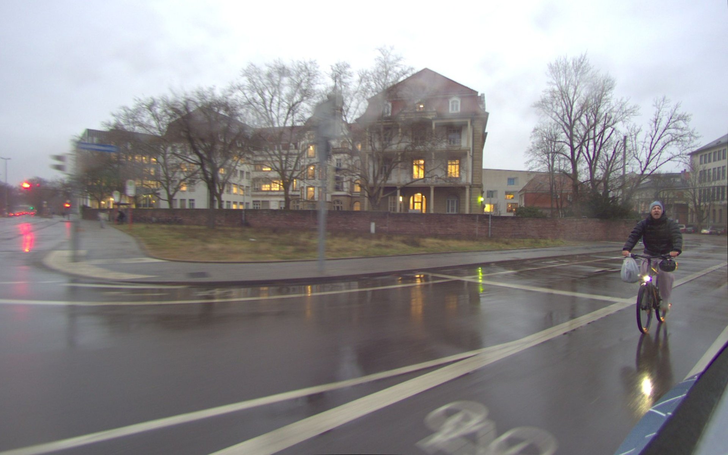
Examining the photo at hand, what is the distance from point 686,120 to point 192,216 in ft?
198

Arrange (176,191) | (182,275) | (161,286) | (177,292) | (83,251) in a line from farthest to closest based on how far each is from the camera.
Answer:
(176,191)
(83,251)
(182,275)
(161,286)
(177,292)

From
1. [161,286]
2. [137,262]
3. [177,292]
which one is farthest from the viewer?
[137,262]

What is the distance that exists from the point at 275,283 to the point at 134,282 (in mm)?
3323

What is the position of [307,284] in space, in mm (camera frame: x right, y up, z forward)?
(-1291, -1466, 9372)

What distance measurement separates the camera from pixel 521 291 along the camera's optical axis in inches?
352

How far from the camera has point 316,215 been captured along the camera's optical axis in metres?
43.1

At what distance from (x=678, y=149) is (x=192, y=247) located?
46664 millimetres

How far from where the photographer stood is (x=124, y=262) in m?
11.3

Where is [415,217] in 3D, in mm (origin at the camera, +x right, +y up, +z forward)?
(5946, 568, 39427)

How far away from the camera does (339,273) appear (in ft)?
35.4

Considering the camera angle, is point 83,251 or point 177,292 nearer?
point 177,292

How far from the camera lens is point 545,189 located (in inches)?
2939

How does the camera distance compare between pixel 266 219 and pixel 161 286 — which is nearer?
pixel 161 286

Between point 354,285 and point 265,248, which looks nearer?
point 354,285

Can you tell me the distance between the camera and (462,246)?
19935 mm

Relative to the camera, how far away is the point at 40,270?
9681 millimetres

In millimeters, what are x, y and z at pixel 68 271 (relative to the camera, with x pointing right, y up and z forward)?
(-7548, -1201, 9782)

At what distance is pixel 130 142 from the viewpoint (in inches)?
2047

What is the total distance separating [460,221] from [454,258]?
77.8 ft

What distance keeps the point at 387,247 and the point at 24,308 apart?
13.5m

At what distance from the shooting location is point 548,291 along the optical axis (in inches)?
356

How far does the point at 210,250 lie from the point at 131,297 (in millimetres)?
6485
